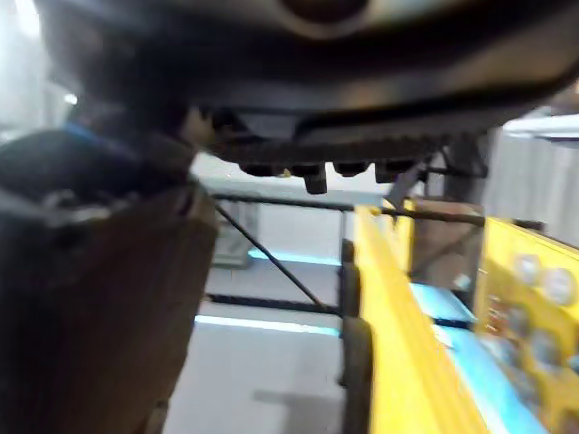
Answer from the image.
As for the point at (21, 273) and the point at (515, 337), the farther away is the point at (515, 337).
The z-distance from the camera to the point at (469, 131) is 6 centimeters.
From the camera, the point at (384, 264) is more distant than the point at (424, 323) by 15 centimeters.
The point at (191, 222) sits 6 centimeters from the camera.
From the viewpoint of this photo, the point at (564, 338) is 72 centimeters away.
